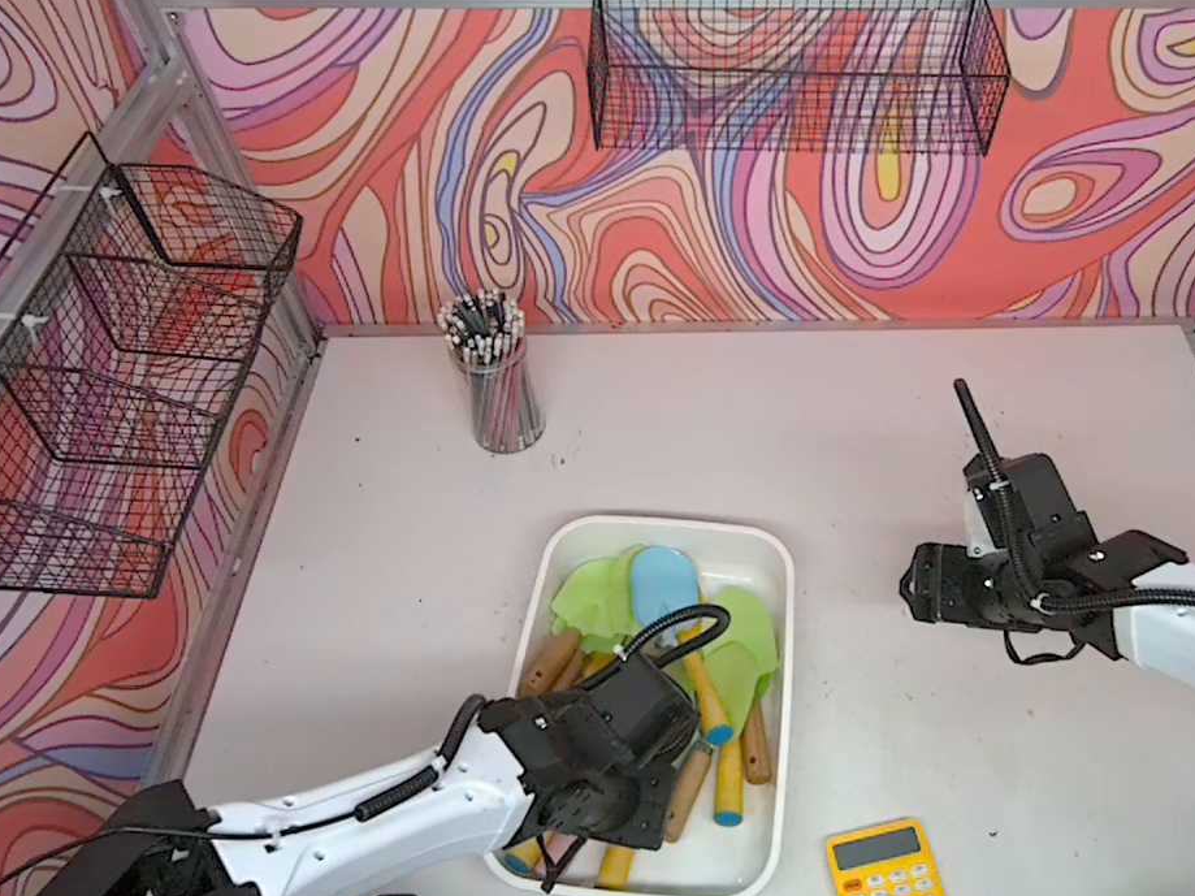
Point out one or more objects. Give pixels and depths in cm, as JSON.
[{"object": "metal pen cup", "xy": [484, 329], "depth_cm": 97.3}]
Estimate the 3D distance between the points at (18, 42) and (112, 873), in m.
0.668
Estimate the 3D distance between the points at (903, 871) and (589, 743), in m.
0.326
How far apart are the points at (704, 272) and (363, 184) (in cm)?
41.5
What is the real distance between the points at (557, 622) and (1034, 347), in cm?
71.0
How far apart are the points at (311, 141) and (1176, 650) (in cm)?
97.8
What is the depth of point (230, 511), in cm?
108.7
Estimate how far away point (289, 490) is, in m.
1.077
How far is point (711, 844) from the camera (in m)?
0.825
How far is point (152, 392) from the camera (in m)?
0.939
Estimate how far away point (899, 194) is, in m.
1.122
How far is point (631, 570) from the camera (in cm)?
95.6
